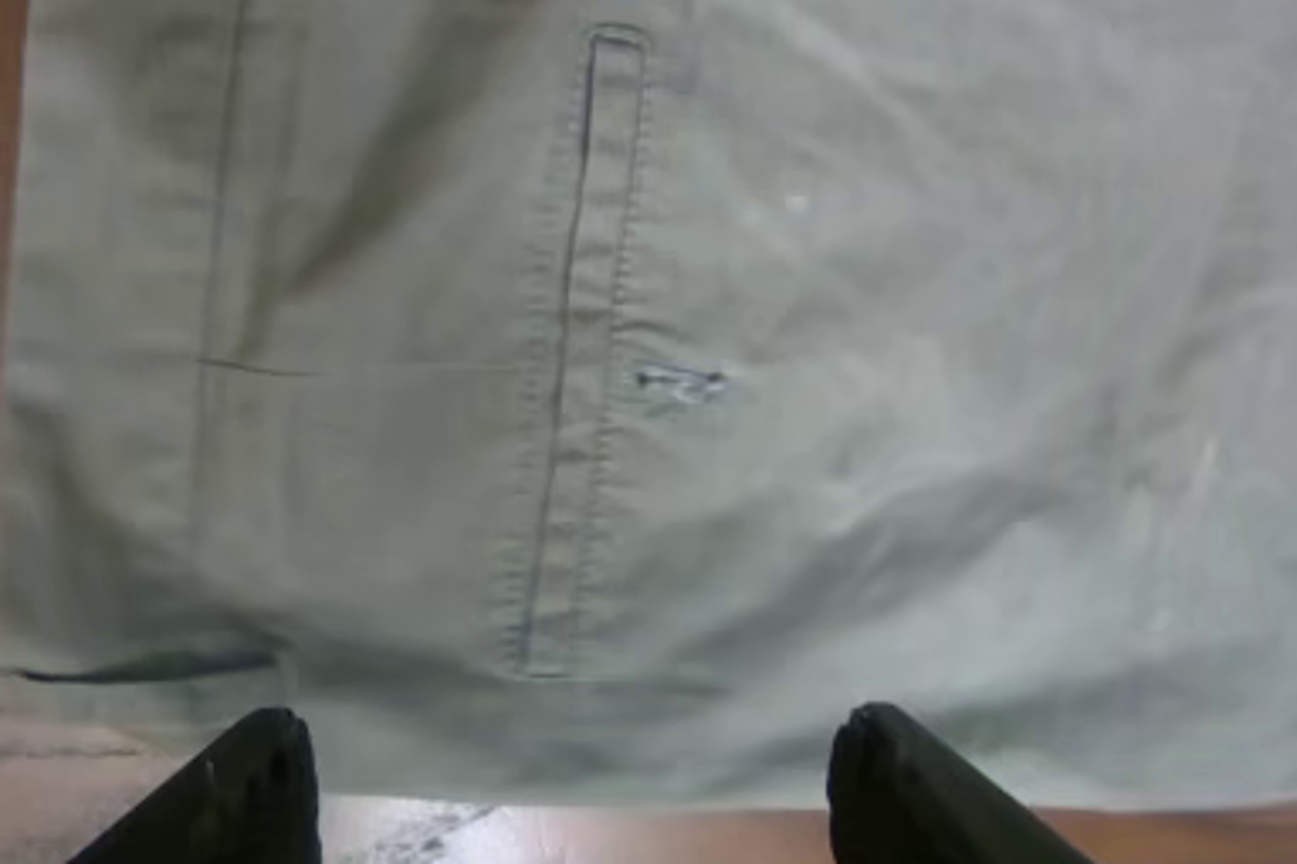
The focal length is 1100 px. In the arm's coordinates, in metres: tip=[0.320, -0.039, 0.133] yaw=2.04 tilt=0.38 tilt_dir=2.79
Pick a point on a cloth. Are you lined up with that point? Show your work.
Cloth: pixel (834, 238)
Spot straight below the gripper: (379, 403)
Error right in the image: about 0.102 m
Error up in the image: about 0.033 m
Image right, in the arm's axes = (cos(yaw), sin(yaw)) = (cos(2.04), sin(2.04)) = (-0.452, 0.892)
Image up, in the arm's axes = (-sin(yaw), cos(yaw)) = (-0.892, -0.452)
Move = error right * image right + error up * image up = 0.102 * (-0.452, 0.892) + 0.033 * (-0.892, -0.452) = (-0.076, 0.076) m
Target = tip + move = (0.320, -0.039) + (-0.076, 0.076) = (0.244, 0.037) m
Distance to move = sqrt((-0.076)^2 + 0.076^2) = 0.107 m
Lined up (within 0.02 m)? 0.107 >= 0.02, so no
